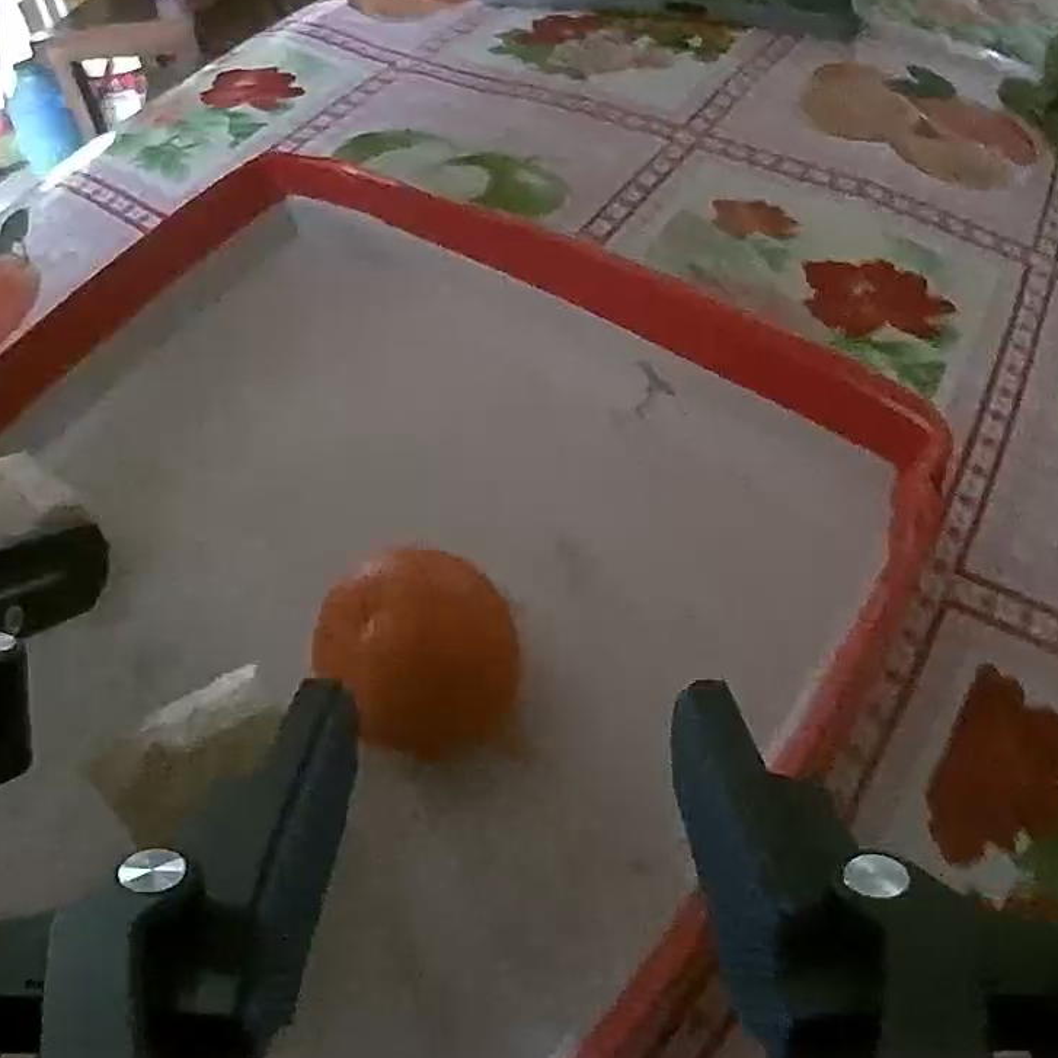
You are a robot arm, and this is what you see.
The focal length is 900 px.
Prompt: How wide is the round orange tangerine where the fingers would close on it?
Response: about 37 mm

Prompt: Along the viewing direction, how far away is the round orange tangerine?
Response: about 142 mm

